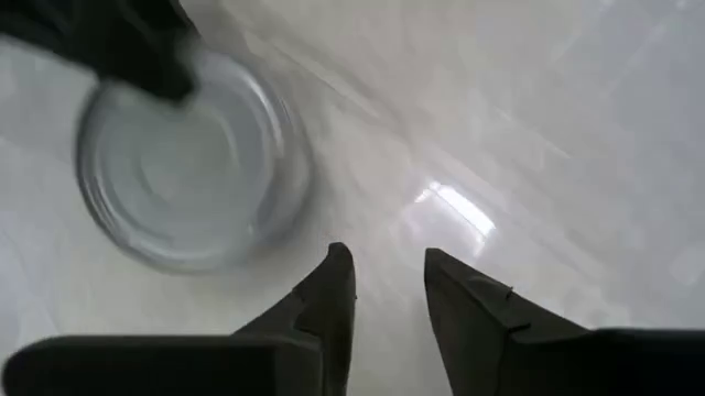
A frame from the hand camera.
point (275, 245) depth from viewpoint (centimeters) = 16
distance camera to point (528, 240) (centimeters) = 14
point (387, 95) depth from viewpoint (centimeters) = 17
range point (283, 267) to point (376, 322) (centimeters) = 5
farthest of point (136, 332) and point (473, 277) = point (136, 332)
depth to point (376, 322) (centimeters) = 14
